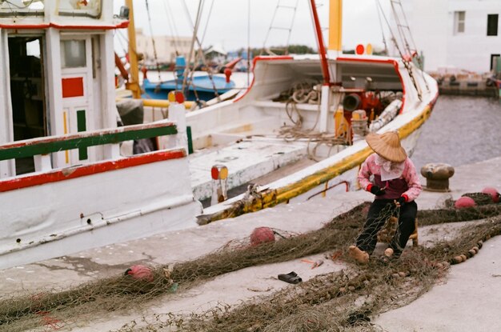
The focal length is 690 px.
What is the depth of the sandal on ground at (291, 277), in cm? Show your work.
Edge pixels: (277, 275), (302, 280)
Physical size ≈ 21.2 cm
Size in the image = √((302 − 277)² + (280 − 275)²) = 25 px
Distance from the camera = focal length × physical size / size in the image = 690 × 21.2 / 25 = 585.1 cm
